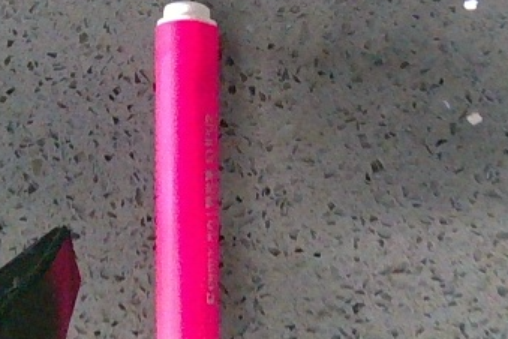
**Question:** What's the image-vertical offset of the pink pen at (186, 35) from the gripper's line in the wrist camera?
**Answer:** 1.5 cm up

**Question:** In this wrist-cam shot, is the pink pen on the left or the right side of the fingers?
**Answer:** left

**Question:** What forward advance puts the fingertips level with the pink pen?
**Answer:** ~5.5 cm

